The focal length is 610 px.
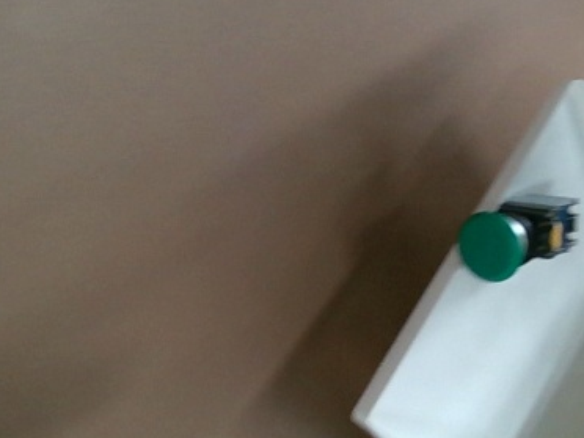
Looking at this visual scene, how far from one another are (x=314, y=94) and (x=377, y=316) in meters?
0.162

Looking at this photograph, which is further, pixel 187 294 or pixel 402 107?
pixel 402 107

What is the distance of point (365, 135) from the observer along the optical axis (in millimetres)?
392

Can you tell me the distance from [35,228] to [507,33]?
0.366 metres

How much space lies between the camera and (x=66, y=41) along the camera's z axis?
0.278 meters

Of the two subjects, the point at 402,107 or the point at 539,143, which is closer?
the point at 539,143

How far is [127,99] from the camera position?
0.298 metres

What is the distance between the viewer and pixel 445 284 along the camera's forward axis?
1.070 ft

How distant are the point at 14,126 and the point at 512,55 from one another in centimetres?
36.5

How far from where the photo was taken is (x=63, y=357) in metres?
0.297

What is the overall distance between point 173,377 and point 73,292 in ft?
0.249

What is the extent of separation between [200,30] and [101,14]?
0.165ft

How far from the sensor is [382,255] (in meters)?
0.419

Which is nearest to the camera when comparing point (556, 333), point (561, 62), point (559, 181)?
point (559, 181)

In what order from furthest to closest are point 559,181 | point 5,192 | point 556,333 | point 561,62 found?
1. point 561,62
2. point 556,333
3. point 559,181
4. point 5,192

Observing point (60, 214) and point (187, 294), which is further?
point (187, 294)

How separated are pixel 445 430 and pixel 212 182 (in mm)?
196

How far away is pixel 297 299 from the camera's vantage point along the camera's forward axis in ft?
1.247

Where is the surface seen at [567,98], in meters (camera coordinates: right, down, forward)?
(0.173, -0.076, 0.375)

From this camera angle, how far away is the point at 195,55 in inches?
12.42

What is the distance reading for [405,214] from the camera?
42.7cm

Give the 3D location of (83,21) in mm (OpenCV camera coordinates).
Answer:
(-93, -88, 282)

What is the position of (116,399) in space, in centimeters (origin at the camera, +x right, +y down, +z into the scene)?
(-9.0, 9.4, 31.7)
